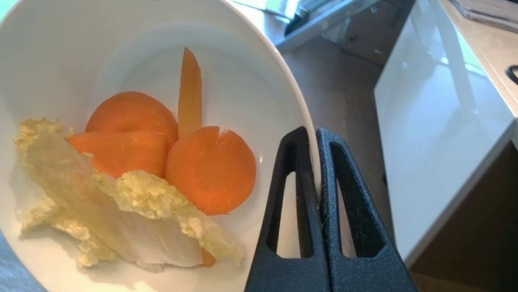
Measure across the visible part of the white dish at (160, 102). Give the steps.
Real size ≈ 12.3 cm
Edges: (49, 291), (222, 0)
Size in pixels = √((222 - 49)² + (291 - 0)²) = 339 px
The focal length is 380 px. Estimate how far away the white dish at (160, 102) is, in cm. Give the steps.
Depth = focal length × real size / size in pixels = 380 × 12.3 / 339 = 13.8 cm
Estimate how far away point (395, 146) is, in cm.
87.2
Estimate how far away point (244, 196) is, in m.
0.160
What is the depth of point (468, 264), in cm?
58.0
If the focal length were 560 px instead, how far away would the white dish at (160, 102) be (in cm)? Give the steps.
Depth = focal length × real size / size in pixels = 560 × 12.3 / 339 = 20.3 cm
